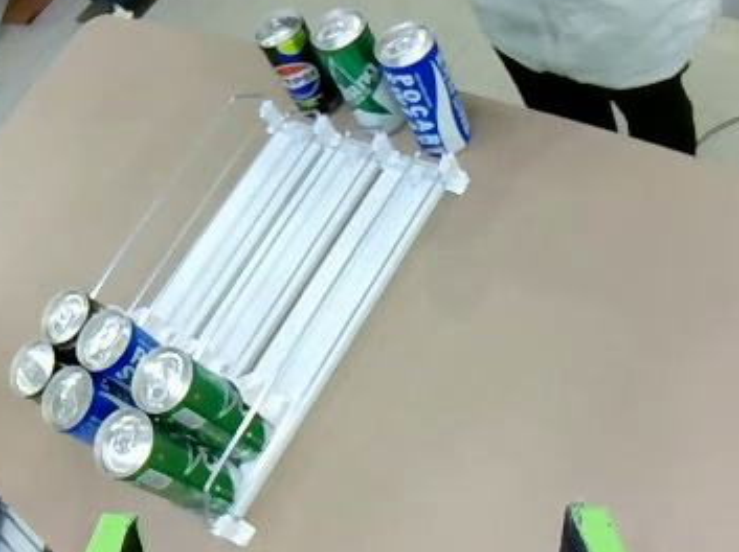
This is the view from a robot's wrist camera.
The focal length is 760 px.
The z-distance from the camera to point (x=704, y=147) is 1612 millimetres.
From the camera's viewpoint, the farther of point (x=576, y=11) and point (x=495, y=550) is point (x=576, y=11).
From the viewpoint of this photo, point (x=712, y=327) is 547 millimetres away.
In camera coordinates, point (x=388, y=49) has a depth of 624 millimetres.
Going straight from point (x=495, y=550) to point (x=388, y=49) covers 411 millimetres.
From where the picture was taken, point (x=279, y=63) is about 732 millimetres away.
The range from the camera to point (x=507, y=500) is 544 millimetres.
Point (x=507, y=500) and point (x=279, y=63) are 463 millimetres apart.
